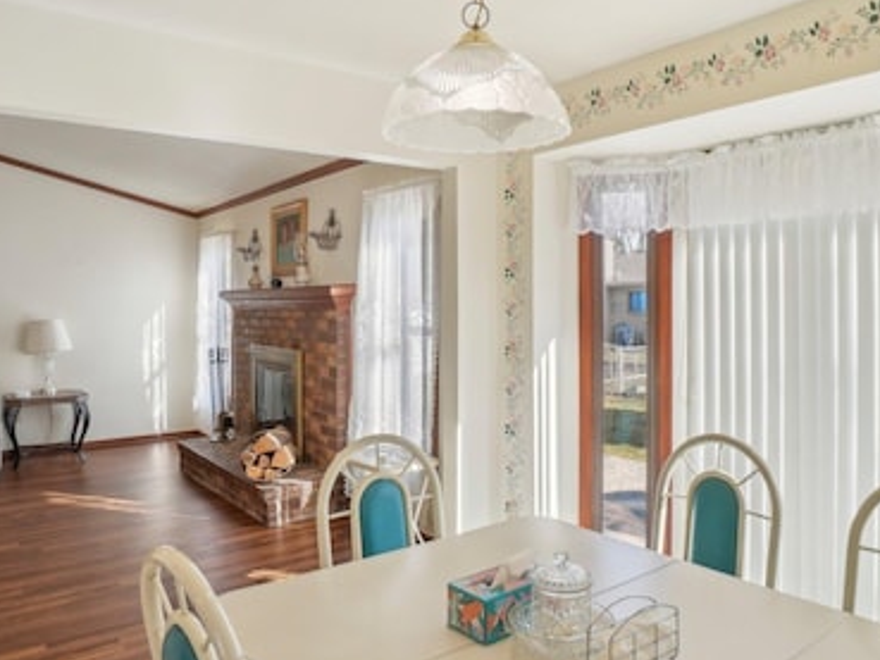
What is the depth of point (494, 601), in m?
1.507
